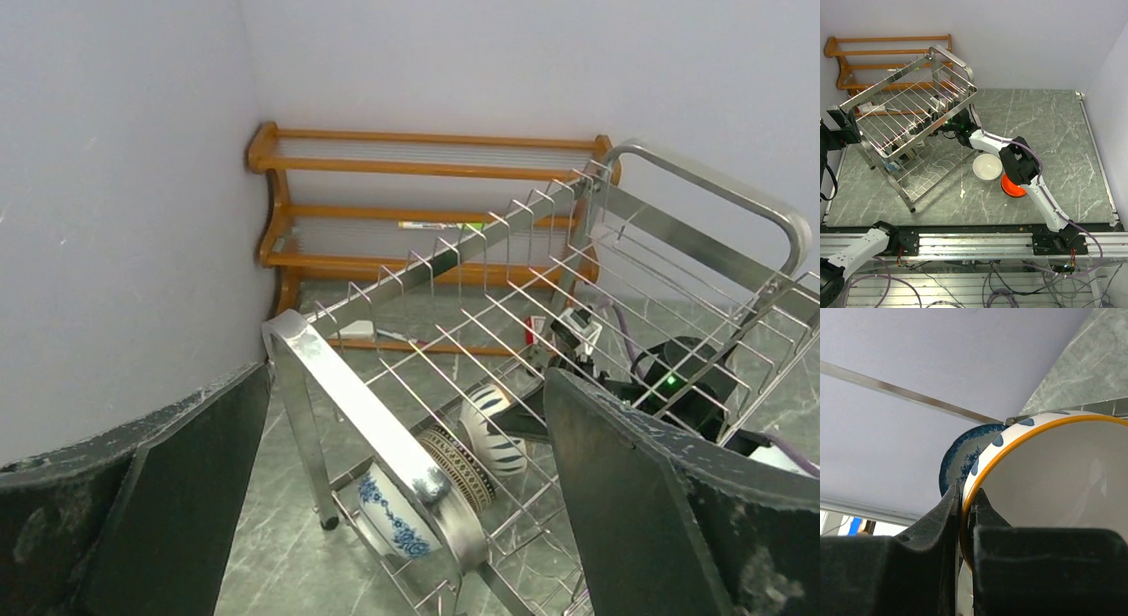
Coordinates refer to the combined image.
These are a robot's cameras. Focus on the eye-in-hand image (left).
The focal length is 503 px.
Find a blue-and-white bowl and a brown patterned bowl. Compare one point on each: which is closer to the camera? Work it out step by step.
Blue-and-white bowl: pixel (391, 514), depth ≈ 50.9 cm
Brown patterned bowl: pixel (464, 468), depth ≈ 56.3 cm
Depths: 50.9 < 56.3
Closer to the camera: blue-and-white bowl
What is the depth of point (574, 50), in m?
0.65
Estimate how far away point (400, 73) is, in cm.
68.5
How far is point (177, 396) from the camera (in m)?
0.55
